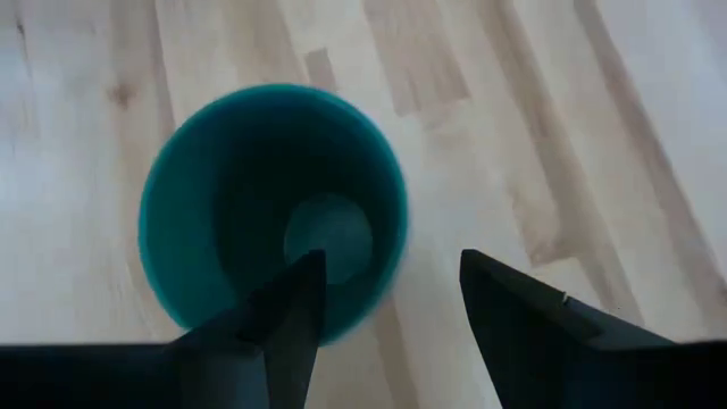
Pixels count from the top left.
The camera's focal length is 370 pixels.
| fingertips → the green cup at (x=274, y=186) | 8cm |
